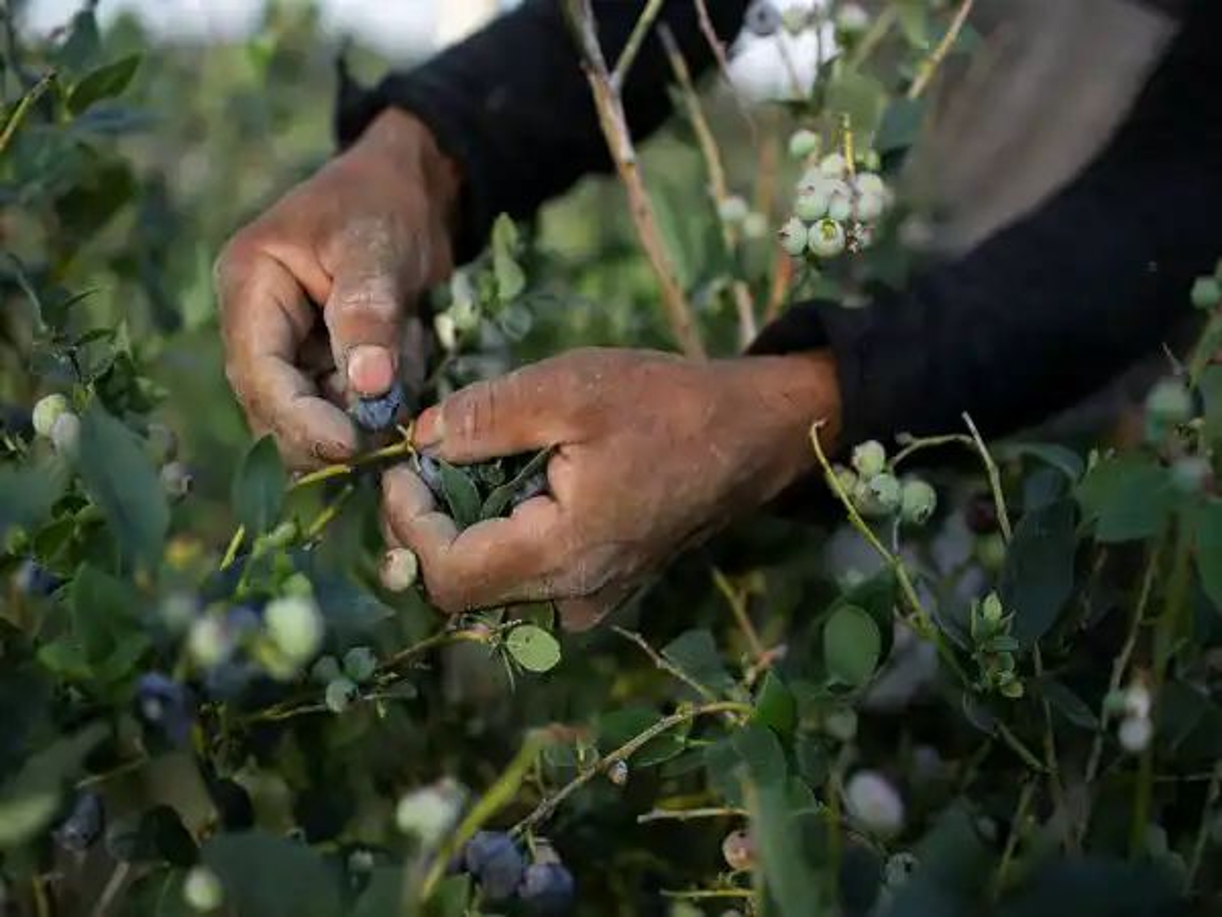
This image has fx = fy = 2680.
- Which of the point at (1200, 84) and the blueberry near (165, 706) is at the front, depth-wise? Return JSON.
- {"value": "blueberry near (165, 706)"}
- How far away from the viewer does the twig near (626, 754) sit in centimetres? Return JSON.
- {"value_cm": 67.6}
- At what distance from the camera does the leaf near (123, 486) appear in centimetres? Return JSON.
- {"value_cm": 57.5}
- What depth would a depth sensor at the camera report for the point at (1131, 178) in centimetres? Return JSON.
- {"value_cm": 85.7}
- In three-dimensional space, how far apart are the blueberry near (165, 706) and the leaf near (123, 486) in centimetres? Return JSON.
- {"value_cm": 5.0}
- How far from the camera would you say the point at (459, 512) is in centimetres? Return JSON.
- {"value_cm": 71.9}
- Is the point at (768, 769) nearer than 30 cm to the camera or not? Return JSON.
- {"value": false}
